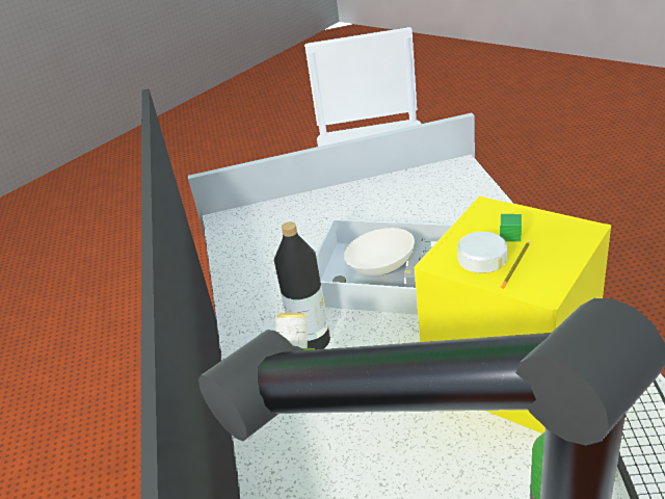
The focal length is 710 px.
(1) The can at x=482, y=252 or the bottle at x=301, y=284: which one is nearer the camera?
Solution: the can
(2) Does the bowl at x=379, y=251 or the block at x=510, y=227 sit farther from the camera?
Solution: the bowl
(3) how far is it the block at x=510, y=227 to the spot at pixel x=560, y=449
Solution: 0.61 m
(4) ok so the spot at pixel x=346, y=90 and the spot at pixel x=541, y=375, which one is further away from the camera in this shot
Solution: the spot at pixel x=346, y=90
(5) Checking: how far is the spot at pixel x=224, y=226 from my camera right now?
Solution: 2.04 m
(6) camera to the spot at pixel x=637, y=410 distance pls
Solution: 1.31 m
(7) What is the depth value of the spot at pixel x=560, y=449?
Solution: 0.74 m
